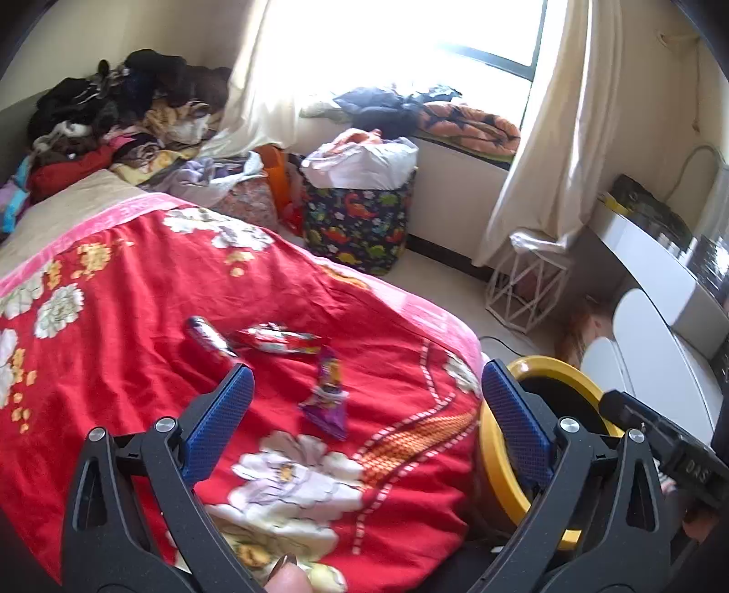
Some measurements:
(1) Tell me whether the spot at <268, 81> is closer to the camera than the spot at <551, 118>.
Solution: No.
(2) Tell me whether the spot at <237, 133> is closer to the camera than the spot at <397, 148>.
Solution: No.
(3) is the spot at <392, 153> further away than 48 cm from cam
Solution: Yes.
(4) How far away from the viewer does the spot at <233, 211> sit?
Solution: Roughly 118.6 cm.
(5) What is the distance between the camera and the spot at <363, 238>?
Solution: Roughly 122.7 cm.
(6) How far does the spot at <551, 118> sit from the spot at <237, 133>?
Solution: Roughly 161.5 cm.
